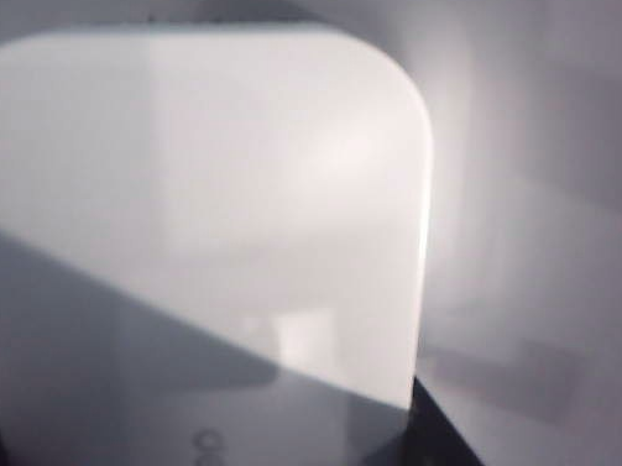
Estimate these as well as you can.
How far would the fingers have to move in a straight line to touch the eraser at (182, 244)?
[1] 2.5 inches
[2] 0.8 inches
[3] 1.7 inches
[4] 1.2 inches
[4]
